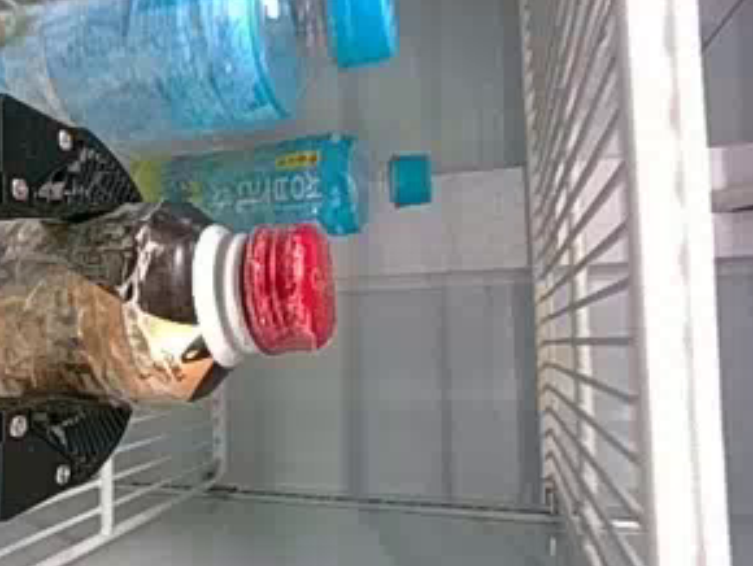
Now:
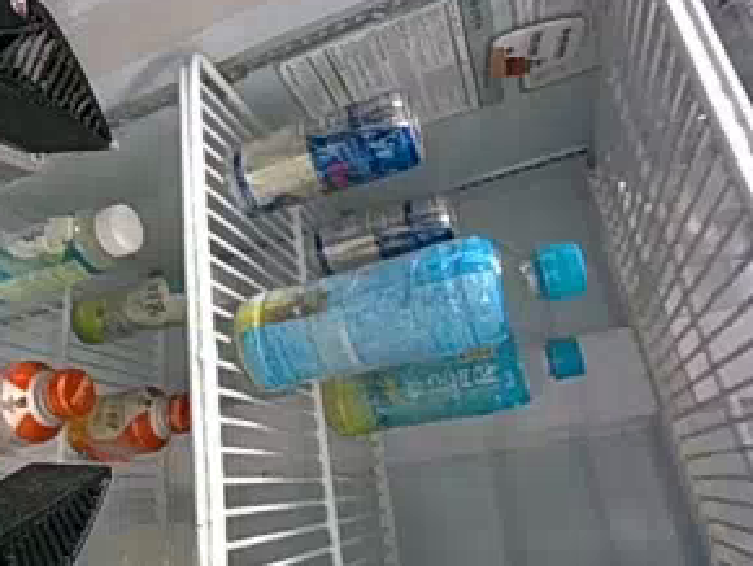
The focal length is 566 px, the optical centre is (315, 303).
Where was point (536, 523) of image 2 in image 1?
[376, 373]
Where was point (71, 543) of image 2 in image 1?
on the gripper
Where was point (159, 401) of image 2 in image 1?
out of view
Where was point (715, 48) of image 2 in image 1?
out of view
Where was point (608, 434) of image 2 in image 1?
[471, 287]
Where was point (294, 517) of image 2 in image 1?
hidden
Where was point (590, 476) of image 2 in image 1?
[442, 330]
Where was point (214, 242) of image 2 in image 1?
out of view
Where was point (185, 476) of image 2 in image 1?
hidden
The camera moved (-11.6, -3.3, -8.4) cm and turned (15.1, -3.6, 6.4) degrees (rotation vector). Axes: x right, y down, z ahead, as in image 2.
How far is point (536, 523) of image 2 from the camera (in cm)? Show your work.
In image 1: (376, 373)
Lens distortion: small
With the camera's turn undone = (376, 373) rotated by (-15.1, 3.6, -6.4) degrees = (435, 524)
Parallax in x = 435 − 536 = -101 px
Pixels from centre = 435 − 315 = 120 px
Depth = (focal length × move right − pixels from centre × move ahead) / parallax = (566 × (-11.6) − 120 × (-8.4)) / (-101) = (-6565.6 − (-1008)) / (-101) = -5557.6 / (-101) = 55.0 cm
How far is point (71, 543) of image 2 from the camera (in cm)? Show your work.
In image 1: it moves with the camera, so can't triangulate
Estimated depth ≈ 13.9 cm
